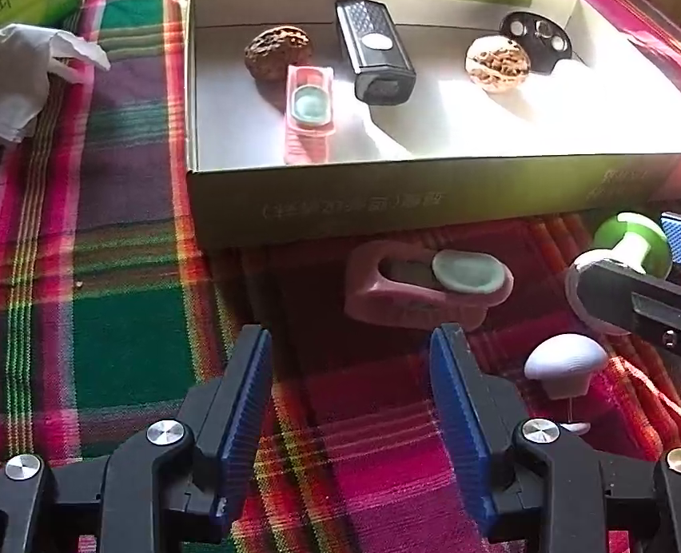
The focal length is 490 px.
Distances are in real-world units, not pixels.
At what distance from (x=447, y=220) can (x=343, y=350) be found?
60mm

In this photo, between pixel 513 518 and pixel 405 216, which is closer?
pixel 513 518

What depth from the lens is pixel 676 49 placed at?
1.072 feet

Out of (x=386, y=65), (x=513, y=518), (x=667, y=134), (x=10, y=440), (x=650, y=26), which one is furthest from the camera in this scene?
(x=650, y=26)

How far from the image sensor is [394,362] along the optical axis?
0.477 ft

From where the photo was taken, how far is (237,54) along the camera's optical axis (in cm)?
21.4

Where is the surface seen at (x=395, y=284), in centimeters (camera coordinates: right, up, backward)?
(1.5, -0.2, -13.6)

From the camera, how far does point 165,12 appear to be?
23.1 centimetres

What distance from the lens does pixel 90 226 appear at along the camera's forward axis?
0.508ft

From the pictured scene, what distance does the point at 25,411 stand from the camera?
119 millimetres

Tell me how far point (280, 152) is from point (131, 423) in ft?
0.37

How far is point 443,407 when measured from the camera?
105mm

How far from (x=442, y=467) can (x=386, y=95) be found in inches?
5.80

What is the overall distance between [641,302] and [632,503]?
74 millimetres

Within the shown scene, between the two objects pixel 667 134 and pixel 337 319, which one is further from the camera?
pixel 667 134

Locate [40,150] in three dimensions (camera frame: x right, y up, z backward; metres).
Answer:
(-0.123, 0.047, -0.169)

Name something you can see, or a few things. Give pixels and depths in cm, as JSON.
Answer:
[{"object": "plaid cloth", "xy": [29, 308], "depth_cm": 13.5}]

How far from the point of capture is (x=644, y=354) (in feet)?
0.52
